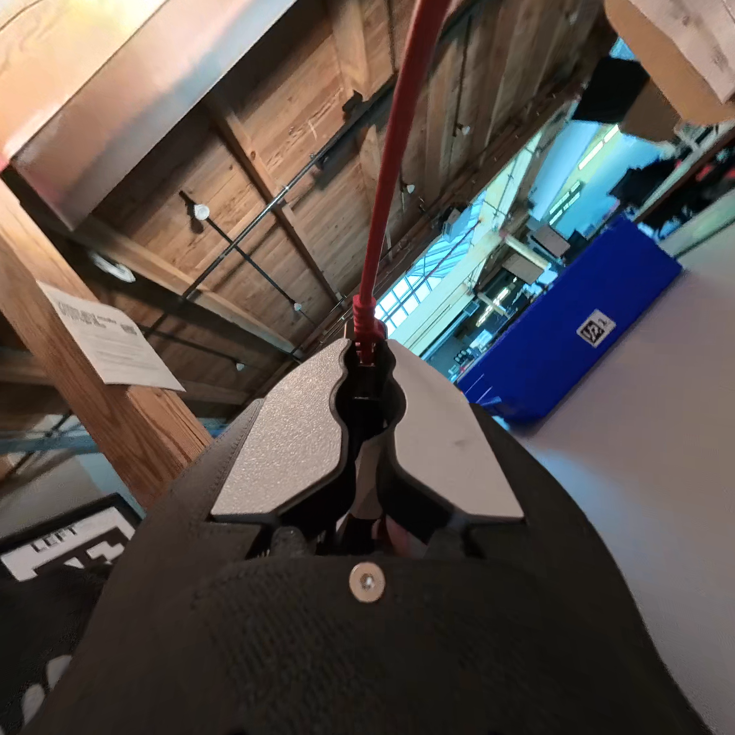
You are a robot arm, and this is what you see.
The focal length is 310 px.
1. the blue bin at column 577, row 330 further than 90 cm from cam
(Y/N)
N
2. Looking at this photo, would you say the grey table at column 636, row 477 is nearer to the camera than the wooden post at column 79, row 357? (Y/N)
Y
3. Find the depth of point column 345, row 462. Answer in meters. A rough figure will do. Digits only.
0.07
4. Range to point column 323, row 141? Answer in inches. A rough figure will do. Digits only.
126
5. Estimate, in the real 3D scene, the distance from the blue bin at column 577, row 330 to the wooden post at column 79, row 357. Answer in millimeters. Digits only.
1207
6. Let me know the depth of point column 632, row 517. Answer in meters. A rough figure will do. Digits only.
0.16
